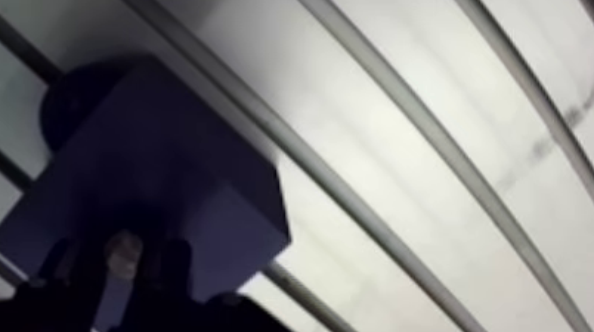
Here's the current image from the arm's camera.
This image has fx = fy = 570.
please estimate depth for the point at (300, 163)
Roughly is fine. About 0.26 m.
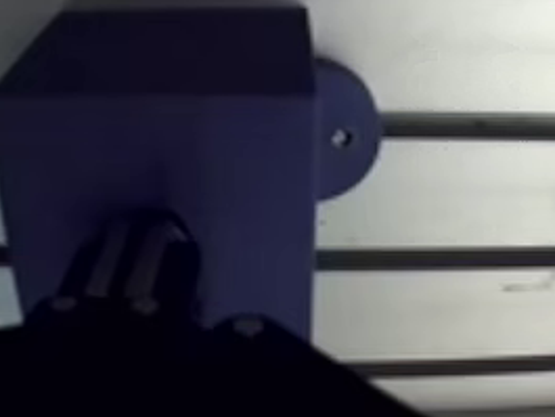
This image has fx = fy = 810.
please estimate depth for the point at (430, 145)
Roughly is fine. About 0.25 m.
